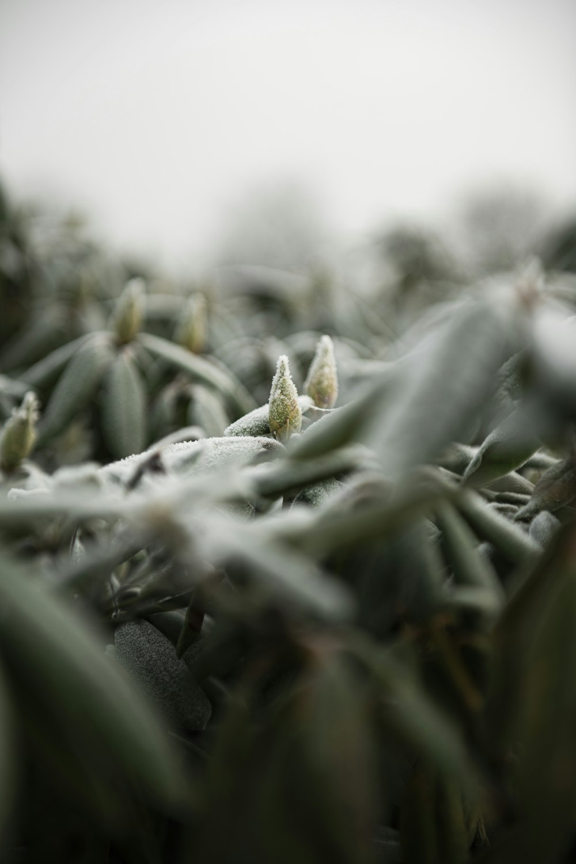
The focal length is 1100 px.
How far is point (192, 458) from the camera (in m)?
0.333
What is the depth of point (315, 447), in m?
0.270
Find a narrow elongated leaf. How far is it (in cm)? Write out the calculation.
Pixel: (442, 388)
Endpoints: (385, 471), (504, 303)
Apparent span = √((504 − 385)² + (471 − 303)²) = 206 px
Real span ≈ 5.0 cm
Depth = focal length × real span ÷ apparent span = 1100 × 5.0 ÷ 206 = 26.7 cm
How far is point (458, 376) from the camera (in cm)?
26.8
